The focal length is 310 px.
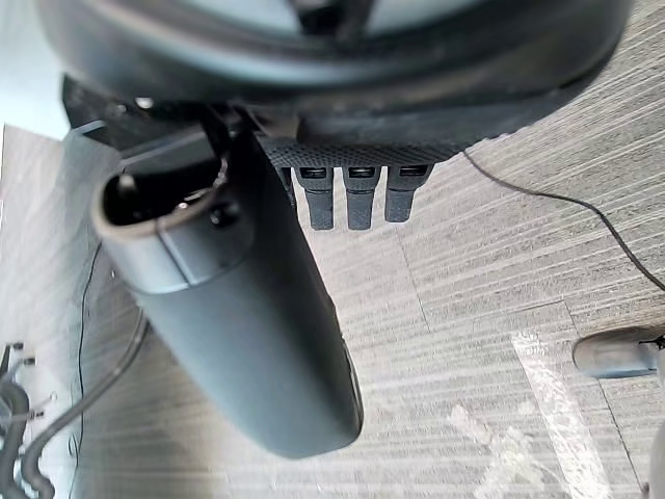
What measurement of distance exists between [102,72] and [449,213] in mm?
708

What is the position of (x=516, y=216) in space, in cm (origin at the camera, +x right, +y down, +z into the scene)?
(35.5, -7.2, 61.3)

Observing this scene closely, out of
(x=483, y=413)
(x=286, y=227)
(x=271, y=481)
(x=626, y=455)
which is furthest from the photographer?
(x=271, y=481)

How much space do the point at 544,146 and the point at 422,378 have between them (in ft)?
1.759

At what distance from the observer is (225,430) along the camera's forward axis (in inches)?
41.27

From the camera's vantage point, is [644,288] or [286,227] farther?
[644,288]

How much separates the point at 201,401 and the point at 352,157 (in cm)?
129.3

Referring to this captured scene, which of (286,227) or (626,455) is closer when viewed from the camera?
(286,227)

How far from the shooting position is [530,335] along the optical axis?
1.915 feet

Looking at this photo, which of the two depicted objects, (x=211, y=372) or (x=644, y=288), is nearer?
(x=211, y=372)

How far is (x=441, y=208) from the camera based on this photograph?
0.704 metres

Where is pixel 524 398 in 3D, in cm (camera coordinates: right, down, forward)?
(35.0, 27.0, 57.9)

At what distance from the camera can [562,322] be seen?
0.556 meters

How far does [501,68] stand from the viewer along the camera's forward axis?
0.045 metres

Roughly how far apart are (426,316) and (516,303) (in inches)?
7.18

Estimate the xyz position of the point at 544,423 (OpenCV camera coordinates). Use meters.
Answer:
(0.374, 0.304, 0.555)

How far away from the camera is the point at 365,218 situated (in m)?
0.184

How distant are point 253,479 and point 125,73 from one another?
46.26 inches

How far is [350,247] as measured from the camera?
2.760ft

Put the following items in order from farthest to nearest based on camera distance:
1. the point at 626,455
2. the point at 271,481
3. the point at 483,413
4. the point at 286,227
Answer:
1. the point at 271,481
2. the point at 483,413
3. the point at 626,455
4. the point at 286,227

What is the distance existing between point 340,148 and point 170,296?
51 mm

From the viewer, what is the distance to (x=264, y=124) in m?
0.061

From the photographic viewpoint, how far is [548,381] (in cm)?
56.1
